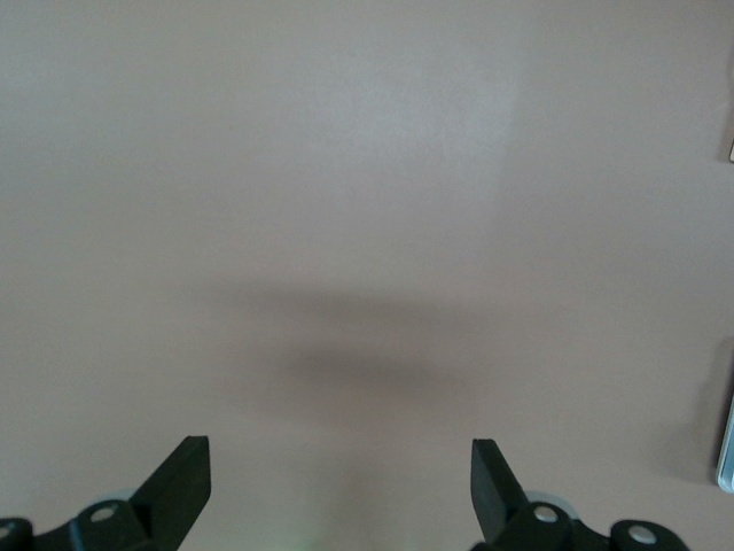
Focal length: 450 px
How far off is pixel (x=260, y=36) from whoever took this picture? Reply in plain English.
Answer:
Estimated at 0.487 meters.
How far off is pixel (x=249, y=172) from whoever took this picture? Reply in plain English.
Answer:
Estimated at 0.519 meters.
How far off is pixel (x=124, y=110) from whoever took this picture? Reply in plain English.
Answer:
Estimated at 0.509 meters.
